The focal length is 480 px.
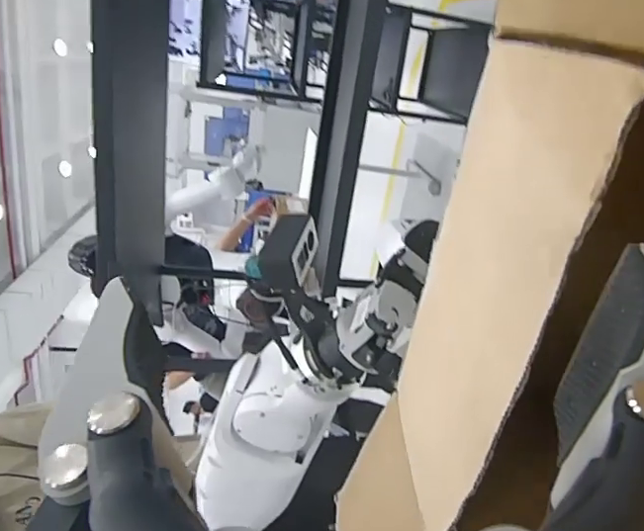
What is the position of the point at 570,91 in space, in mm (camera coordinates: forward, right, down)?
(152, 84, -58)

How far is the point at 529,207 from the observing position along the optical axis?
0.175 metres

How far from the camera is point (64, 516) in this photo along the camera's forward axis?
86 mm

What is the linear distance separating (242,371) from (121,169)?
39.7 cm

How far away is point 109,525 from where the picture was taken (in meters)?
0.072

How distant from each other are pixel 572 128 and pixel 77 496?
16.0 cm

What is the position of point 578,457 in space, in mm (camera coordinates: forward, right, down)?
(74, 40, 31)

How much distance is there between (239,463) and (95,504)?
0.459m

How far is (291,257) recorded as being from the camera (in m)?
0.378

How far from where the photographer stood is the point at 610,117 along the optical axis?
13.0 centimetres

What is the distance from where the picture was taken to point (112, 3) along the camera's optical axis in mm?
609

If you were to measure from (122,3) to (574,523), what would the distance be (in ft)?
2.445

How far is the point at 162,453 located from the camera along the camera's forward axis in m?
0.086

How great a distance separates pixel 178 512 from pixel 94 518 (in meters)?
0.012

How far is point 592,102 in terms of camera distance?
0.459ft

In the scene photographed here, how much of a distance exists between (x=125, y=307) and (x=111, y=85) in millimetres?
631

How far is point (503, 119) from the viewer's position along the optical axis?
0.199 meters

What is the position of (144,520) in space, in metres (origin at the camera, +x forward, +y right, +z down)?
(0.071, -0.024, 0.035)
